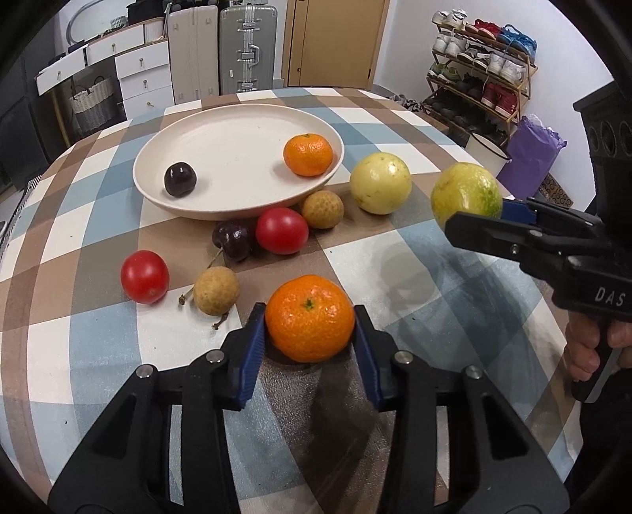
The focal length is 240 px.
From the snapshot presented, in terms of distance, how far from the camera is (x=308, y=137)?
19.3 centimetres

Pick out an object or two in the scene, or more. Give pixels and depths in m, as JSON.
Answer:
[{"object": "dark plum", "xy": [180, 179], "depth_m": 0.171}, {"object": "shoe rack", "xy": [482, 75], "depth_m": 0.942}, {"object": "door", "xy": [336, 40], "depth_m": 1.824}, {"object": "dark cherry", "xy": [232, 241], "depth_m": 0.142}, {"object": "tangerine", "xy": [308, 155], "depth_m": 0.189}, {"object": "yellow guava", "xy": [380, 183], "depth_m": 0.163}]

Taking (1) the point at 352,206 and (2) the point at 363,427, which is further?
(1) the point at 352,206

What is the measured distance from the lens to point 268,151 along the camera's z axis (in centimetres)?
23.6

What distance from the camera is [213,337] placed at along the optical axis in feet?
0.402

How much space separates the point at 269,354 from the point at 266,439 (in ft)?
0.157

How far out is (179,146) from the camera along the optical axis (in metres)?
0.230

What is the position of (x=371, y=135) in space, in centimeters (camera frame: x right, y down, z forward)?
(8.6, -15.4, 30.0)

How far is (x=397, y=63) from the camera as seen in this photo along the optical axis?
6.554ft

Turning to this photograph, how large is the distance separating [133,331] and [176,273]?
5.0 cm

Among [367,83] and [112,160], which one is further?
[367,83]

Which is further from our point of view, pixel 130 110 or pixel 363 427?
pixel 130 110

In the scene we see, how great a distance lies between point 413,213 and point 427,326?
10.9cm

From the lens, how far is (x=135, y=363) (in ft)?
0.339

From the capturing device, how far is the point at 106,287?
0.128m

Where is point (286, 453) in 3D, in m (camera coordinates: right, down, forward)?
(-0.011, 0.101, 0.087)

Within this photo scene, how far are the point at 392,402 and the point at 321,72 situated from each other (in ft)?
9.184

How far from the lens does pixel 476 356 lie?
0.125 meters
